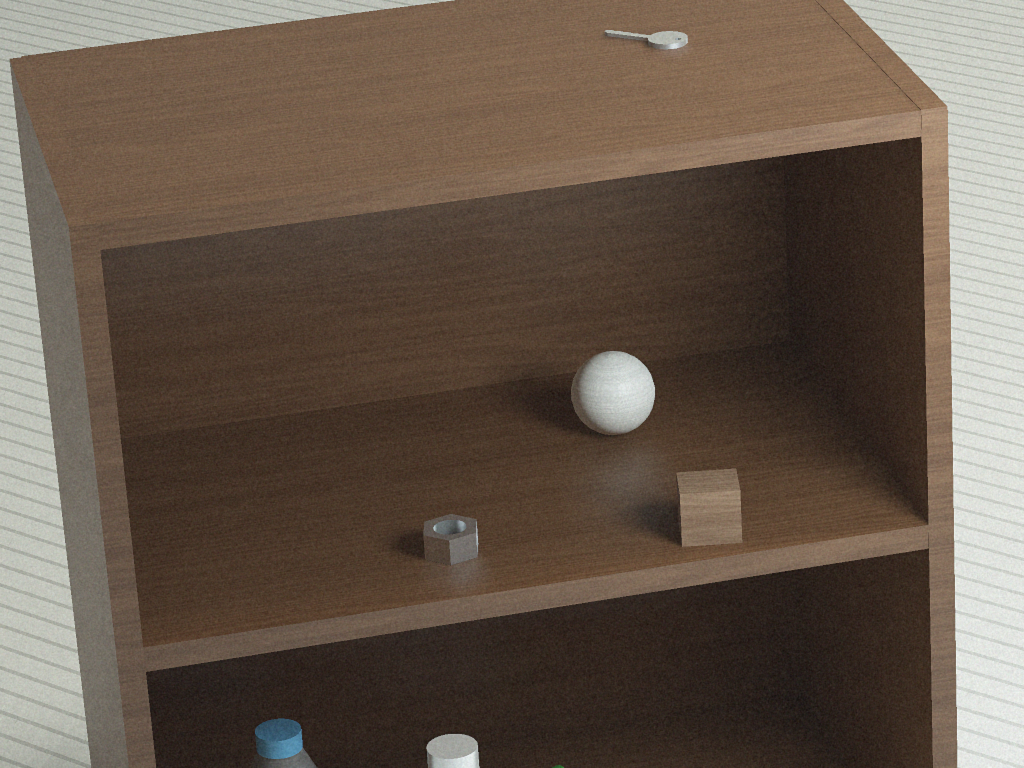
Prompt: depth of the key near (655, 38)
Use m.
Response: around 2.49 meters

Prompt: Please compute the straight-line distance between the ball near (613, 393) and the key near (655, 38). Use m.
Response: around 0.24 meters

Prompt: Distance between the block near (709, 507) and the nut near (450, 539) please
Use m.
Response: around 0.16 meters

Prompt: Estimate the true distance between the surface at (31, 408) and the surface at (665, 325). Use m.
Response: around 0.87 meters

Prompt: What's the distance from my viewpoint to the ball near (613, 393) (m)?
Response: around 2.58 meters

Prompt: How far is the surface at (841, 615) from the surface at (64, 566) (m)?
Response: around 0.71 meters

Prompt: Could you check which is nearer to the camera, the surface at (31, 408) or the block near (709, 507)?
Response: the block near (709, 507)

Prompt: Estimate the distance that separates the surface at (300, 78) and the surface at (298, 196). Use m.
Response: around 0.20 meters

